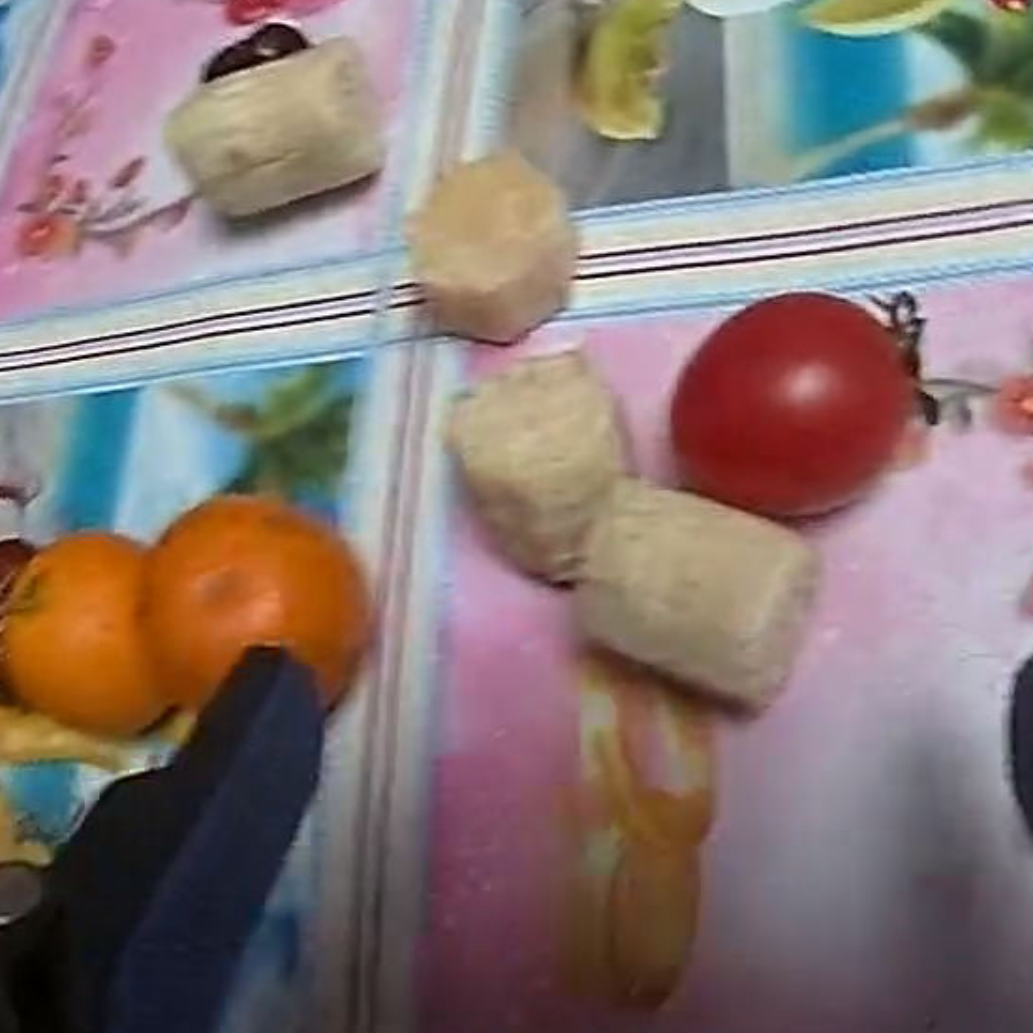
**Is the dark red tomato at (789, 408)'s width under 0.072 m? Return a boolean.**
True

